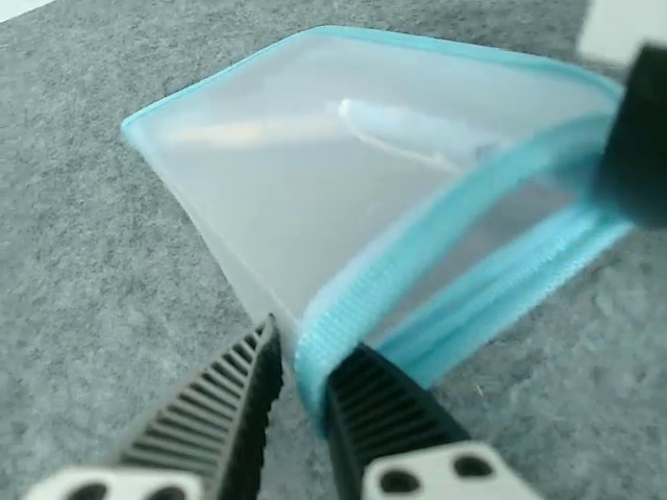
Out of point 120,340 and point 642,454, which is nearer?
point 642,454

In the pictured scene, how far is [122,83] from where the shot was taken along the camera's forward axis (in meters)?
0.299

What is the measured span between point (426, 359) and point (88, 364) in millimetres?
156

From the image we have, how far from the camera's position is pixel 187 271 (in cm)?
22.8

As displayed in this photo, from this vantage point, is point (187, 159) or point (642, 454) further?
point (187, 159)

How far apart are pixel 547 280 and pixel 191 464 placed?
0.424ft

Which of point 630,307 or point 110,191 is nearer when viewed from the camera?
point 630,307

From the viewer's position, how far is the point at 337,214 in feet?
0.655

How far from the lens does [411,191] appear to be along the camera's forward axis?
7.84 inches

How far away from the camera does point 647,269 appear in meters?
0.180

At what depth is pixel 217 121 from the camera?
0.805 ft

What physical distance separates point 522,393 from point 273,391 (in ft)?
0.336

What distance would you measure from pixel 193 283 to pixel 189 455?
15.4cm

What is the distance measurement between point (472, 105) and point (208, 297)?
15.4 centimetres

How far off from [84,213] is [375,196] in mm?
160

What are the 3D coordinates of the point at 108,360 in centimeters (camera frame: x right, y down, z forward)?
(-10.1, 4.9, 21.3)

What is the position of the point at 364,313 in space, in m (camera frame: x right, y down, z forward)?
(0.007, 0.014, 0.106)

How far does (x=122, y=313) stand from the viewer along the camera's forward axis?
0.223m

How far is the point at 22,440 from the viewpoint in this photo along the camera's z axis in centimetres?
20.3

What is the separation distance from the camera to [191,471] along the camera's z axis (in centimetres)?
7.4

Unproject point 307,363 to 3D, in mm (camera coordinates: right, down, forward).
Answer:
(-5, 24, 104)
